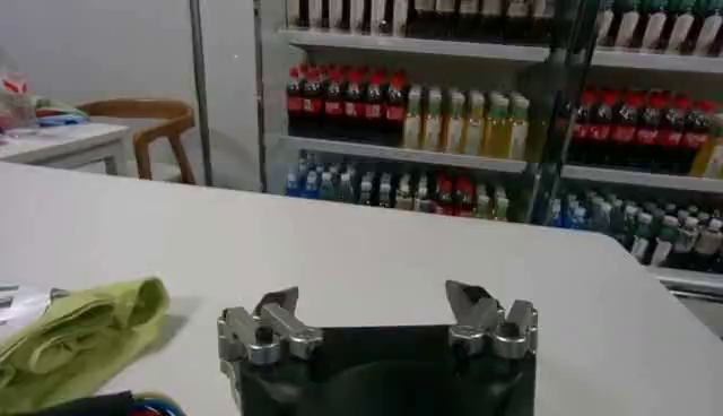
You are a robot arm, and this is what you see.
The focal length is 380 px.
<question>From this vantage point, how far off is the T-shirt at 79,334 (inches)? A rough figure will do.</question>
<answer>Depth: 12 in.</answer>
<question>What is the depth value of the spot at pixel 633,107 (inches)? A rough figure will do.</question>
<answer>It's roughly 47 in from the lens.</answer>
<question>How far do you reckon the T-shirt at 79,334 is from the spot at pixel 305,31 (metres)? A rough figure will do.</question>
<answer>I get 1.19 m.</answer>
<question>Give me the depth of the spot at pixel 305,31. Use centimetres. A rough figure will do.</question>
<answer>126 cm from the camera.</answer>
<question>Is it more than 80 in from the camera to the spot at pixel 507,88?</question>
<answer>Nope.</answer>
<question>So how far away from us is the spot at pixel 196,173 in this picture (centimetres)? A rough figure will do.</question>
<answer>Looks like 214 cm.</answer>
